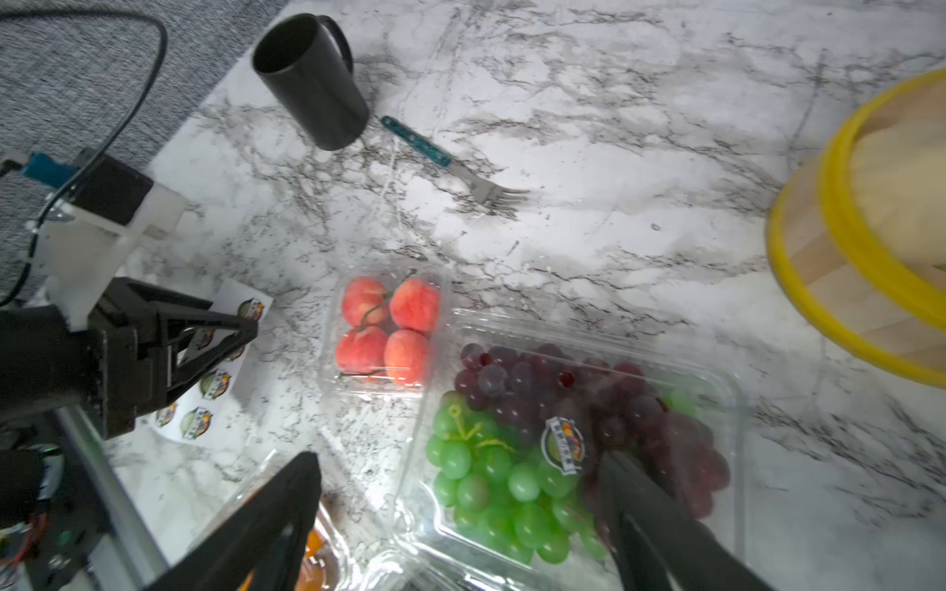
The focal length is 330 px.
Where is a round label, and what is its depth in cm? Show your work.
Pixel: (562, 444)
Opposite edges: (540, 446), (585, 446)
Apparent size = 585 − 540 = 45 px
Actual size ≈ 2.2 cm
Depth = focal length × actual size ÷ apparent size = 330 × 2.2 ÷ 45 = 16.1 cm
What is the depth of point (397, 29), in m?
0.467
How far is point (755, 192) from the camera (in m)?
0.263
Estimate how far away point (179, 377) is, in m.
0.224
